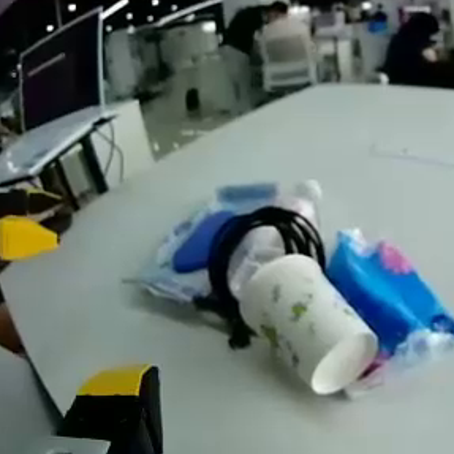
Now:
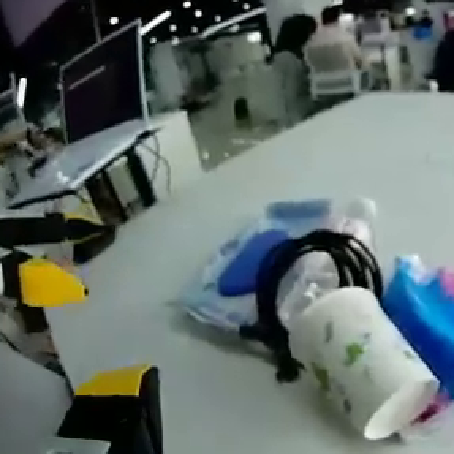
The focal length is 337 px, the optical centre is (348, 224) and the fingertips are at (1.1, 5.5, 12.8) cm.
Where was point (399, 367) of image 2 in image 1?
[340, 322]
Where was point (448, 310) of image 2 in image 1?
[387, 279]
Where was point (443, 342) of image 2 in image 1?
[382, 305]
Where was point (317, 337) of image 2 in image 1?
[265, 299]
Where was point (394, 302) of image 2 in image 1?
[337, 274]
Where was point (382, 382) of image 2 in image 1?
[324, 335]
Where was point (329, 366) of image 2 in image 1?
[277, 324]
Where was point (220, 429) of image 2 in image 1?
[179, 395]
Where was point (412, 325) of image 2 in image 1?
[353, 292]
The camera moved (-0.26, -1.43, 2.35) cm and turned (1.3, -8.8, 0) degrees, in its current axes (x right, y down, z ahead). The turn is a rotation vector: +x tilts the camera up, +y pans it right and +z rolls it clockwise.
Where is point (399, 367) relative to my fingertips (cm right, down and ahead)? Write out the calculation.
Same point in image 1: (340, 322)
Lens distortion: too large to triangulate
Estimated depth ~ 16.5 cm
Right of the camera ~ 2.7 cm
Down from the camera ~ 7.6 cm
Offset = (right, down, depth) - fingertips = (2.7, 7.6, 16.5) - (1.1, 5.5, 12.8) = (1.6, 2.1, 3.7) cm
If I closed now, would that point be between the fingertips? no
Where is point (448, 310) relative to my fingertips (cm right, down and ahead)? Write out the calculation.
Same point in image 1: (387, 279)
Lens distortion: too large to triangulate
Estimated depth ~ 23.9 cm
Right of the camera ~ 7.5 cm
Down from the camera ~ 6.5 cm
Offset = (right, down, depth) - fingertips = (7.5, 6.5, 23.9) - (1.1, 5.5, 12.8) = (6.4, 1.0, 11.1) cm
If I closed now, would that point be between the fingertips? no
